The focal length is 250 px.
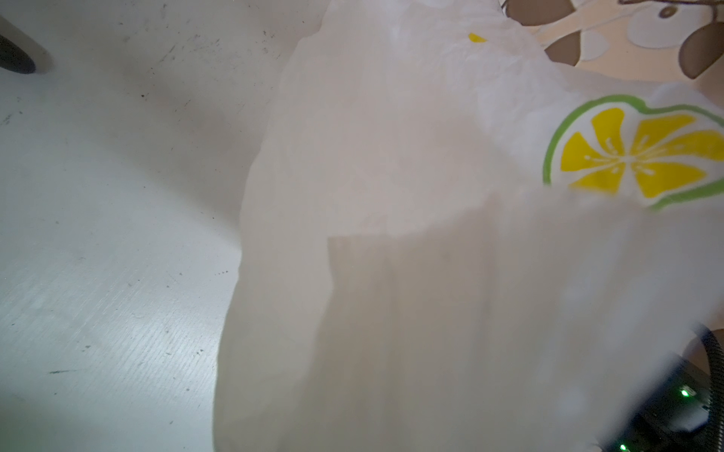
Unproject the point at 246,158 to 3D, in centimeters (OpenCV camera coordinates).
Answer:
(-9.9, -5.4, 21.8)

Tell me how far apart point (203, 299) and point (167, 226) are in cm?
6.1

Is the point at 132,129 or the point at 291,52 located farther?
the point at 291,52

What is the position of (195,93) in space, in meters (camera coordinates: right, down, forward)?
(-0.127, -0.096, 0.194)

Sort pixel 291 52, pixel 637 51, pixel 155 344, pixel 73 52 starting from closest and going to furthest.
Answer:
pixel 73 52, pixel 155 344, pixel 291 52, pixel 637 51

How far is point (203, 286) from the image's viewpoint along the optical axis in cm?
20.6

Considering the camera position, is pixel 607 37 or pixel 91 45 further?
pixel 607 37

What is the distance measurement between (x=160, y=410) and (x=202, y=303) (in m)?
0.080

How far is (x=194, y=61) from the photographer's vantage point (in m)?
0.192

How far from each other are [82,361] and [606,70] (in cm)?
78.1

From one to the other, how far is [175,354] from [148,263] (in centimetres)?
7.1

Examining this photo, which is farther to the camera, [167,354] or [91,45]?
[167,354]

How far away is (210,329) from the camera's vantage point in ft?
0.693

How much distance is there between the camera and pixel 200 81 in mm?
195

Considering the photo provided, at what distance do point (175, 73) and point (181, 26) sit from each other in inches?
1.28

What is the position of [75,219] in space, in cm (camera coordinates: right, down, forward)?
(-18.4, -0.4, 16.2)

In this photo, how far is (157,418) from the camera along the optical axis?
0.195m

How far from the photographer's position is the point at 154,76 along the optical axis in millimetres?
180

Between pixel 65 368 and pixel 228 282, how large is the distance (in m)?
0.104

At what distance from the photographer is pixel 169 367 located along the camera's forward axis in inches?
7.76

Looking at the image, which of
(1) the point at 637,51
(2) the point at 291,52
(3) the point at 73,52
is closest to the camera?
(3) the point at 73,52

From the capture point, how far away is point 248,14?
0.693ft

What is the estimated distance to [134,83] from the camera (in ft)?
0.570
